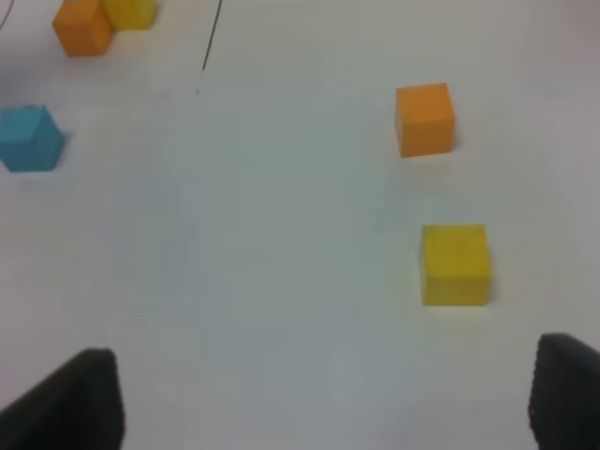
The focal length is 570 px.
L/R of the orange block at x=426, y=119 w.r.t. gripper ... Right.
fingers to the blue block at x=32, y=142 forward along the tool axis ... 32.9 centimeters.
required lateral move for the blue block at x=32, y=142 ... Left.
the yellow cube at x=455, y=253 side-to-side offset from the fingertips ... 9.7 centimeters right.
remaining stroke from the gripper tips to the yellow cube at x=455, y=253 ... 21.1 centimeters.
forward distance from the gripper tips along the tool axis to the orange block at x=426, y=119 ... 31.4 centimeters.
